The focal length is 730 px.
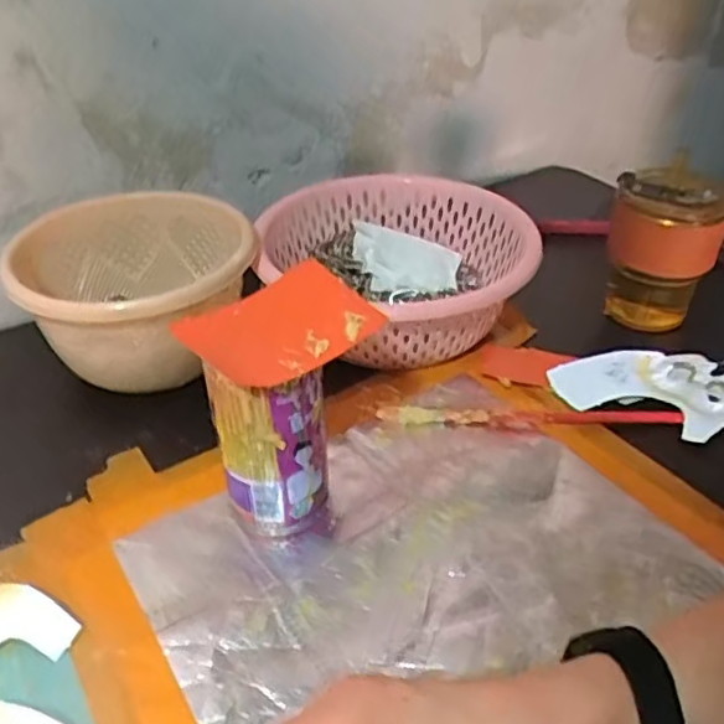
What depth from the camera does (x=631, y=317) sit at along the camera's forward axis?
0.62 metres

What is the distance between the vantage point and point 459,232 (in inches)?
25.43

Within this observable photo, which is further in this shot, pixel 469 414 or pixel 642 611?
pixel 469 414

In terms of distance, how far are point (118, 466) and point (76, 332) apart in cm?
9.5

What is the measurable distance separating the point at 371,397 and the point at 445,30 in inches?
14.47

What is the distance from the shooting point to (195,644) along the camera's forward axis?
38.0 cm

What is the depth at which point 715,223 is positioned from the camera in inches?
20.80

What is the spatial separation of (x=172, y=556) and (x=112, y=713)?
96mm

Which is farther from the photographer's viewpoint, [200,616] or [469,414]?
[469,414]

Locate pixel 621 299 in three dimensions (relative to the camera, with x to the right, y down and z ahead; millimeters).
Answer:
(225, -54, 630)

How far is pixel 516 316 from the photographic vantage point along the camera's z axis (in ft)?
2.04

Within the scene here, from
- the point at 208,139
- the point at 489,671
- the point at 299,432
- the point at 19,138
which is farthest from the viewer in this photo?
the point at 208,139

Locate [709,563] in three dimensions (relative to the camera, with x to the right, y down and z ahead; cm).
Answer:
(20.4, 11.8, 42.6)

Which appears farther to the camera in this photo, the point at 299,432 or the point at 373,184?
the point at 373,184

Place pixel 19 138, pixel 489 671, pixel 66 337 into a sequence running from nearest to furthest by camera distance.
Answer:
pixel 489 671, pixel 66 337, pixel 19 138

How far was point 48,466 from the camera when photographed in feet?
1.94

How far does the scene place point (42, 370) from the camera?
582 mm

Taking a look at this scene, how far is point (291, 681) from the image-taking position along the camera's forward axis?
1.216 feet

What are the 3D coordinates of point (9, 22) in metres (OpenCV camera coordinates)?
(-0.249, -0.239, 0.512)

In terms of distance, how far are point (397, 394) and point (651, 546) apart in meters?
0.20

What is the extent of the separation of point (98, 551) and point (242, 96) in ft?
1.30

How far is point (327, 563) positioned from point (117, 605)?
0.389 ft

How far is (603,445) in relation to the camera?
507mm
